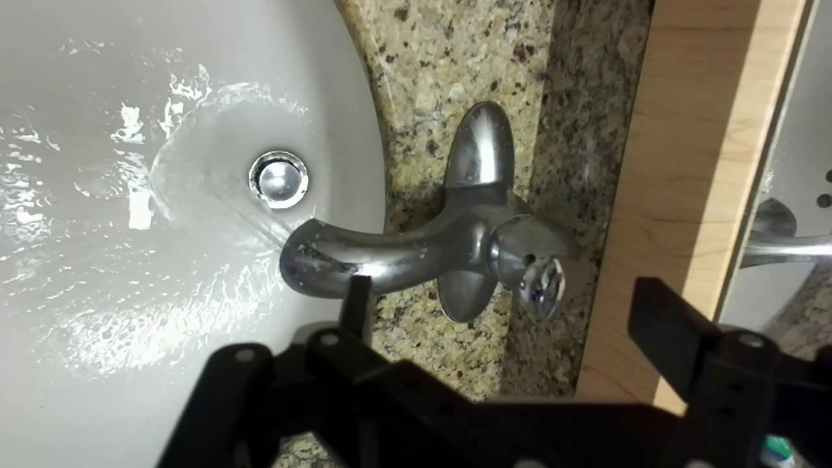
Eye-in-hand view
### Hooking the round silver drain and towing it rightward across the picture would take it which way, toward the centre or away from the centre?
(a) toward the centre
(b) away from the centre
(a)

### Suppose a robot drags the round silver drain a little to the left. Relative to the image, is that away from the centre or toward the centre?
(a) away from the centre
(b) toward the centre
(a)

